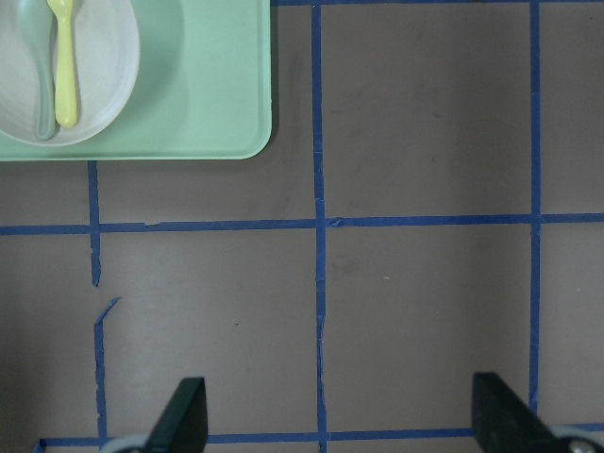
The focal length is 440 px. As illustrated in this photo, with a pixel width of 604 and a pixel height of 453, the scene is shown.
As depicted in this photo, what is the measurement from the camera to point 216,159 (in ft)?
1.559

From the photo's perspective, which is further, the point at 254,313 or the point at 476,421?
the point at 254,313

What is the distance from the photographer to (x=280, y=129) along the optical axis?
0.474 metres

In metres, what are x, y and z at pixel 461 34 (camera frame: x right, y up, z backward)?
(0.170, 0.208, -0.470)

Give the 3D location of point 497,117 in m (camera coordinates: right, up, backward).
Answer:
(0.212, 0.121, -0.477)

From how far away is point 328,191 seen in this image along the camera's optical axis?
0.480 m

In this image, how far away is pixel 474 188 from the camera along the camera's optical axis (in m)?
0.483

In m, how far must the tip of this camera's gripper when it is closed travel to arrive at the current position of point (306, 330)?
0.337

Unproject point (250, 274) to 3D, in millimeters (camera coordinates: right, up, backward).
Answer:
(-59, -51, -486)

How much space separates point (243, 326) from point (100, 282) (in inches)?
6.47

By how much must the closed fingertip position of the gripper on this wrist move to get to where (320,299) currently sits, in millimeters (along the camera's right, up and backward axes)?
(7, -22, -329)

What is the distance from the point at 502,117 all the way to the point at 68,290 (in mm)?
513

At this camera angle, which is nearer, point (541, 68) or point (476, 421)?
point (476, 421)

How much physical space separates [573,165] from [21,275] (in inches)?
24.45

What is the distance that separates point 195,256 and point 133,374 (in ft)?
0.500

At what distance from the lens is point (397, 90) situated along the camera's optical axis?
1.552ft

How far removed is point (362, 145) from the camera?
0.477 meters

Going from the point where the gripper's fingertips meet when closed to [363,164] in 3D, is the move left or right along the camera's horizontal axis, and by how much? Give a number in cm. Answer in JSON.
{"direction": "right", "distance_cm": 5.4}

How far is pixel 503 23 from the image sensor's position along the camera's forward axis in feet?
1.540

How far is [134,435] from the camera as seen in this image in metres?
0.498

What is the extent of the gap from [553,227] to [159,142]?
0.444 m

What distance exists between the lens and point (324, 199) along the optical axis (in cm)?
48.1

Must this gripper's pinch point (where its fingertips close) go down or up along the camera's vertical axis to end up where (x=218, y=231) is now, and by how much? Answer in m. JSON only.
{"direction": "up", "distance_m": 0.054}

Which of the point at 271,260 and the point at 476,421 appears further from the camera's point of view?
the point at 271,260

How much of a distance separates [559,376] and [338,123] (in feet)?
1.258
